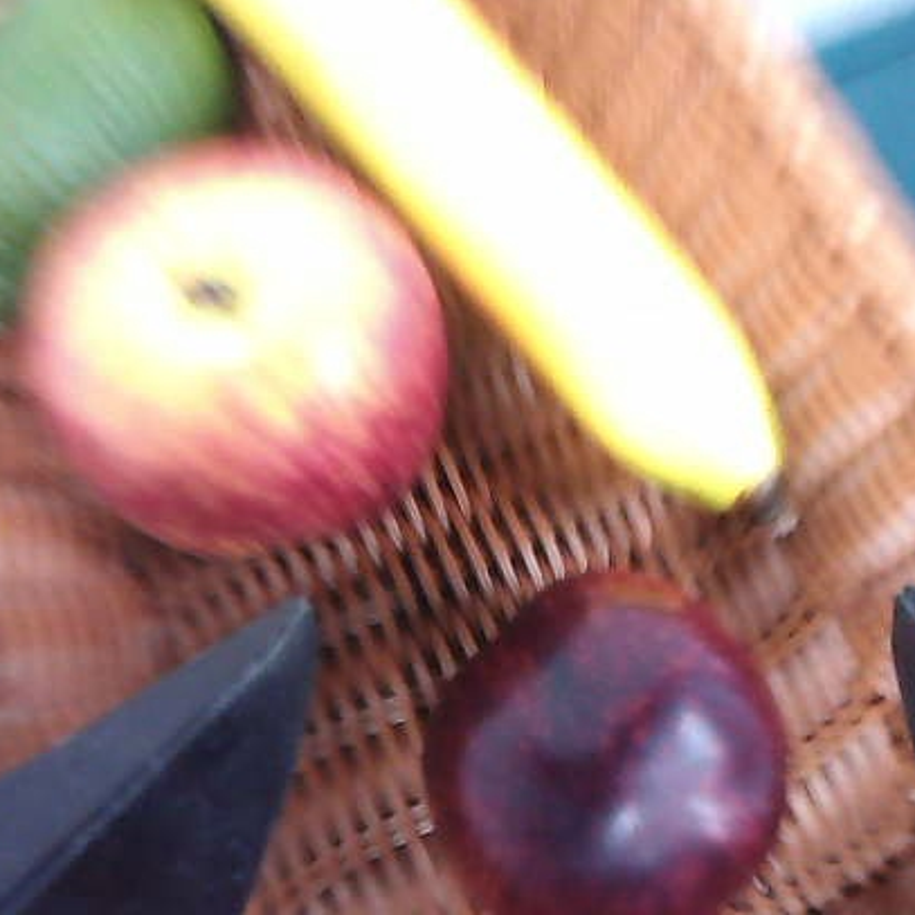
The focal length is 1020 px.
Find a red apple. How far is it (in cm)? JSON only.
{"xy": [234, 336], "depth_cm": 16.4}
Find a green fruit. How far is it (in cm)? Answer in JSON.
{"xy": [100, 66], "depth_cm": 19.8}
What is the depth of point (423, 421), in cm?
18.7
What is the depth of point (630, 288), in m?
0.199
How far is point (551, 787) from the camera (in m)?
0.151
